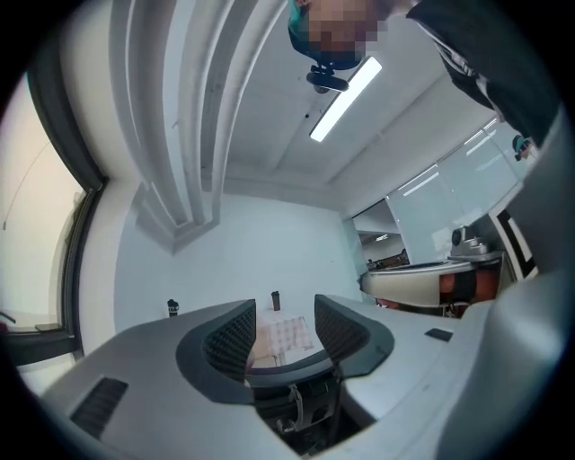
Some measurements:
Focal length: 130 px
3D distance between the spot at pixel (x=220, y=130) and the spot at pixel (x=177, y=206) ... 1.03 m
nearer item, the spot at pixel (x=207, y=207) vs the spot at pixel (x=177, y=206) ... the spot at pixel (x=177, y=206)
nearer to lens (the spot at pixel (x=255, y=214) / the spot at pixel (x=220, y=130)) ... the spot at pixel (x=220, y=130)
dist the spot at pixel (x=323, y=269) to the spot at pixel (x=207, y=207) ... 2.04 m
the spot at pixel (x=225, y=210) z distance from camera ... 1.81 m
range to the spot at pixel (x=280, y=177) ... 2.71 m
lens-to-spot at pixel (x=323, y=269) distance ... 2.19 m
